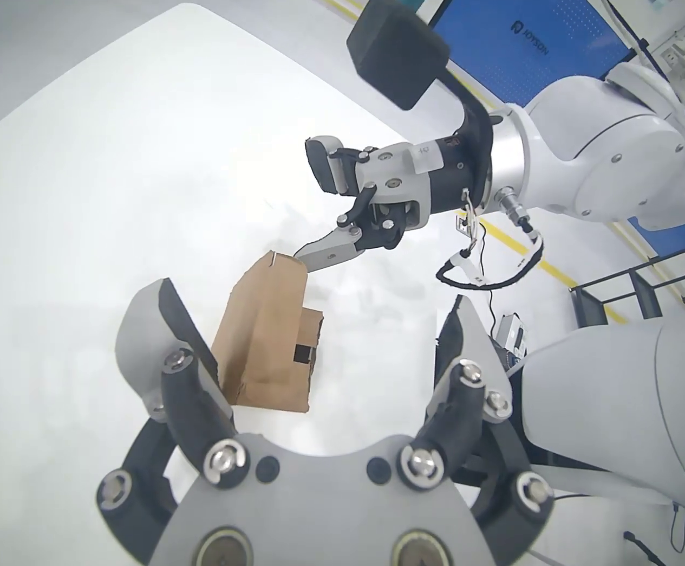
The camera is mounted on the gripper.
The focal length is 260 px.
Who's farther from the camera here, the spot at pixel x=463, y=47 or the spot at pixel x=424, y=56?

The spot at pixel x=463, y=47

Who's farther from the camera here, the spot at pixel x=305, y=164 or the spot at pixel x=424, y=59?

The spot at pixel x=305, y=164

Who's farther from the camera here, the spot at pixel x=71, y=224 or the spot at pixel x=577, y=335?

The spot at pixel x=577, y=335

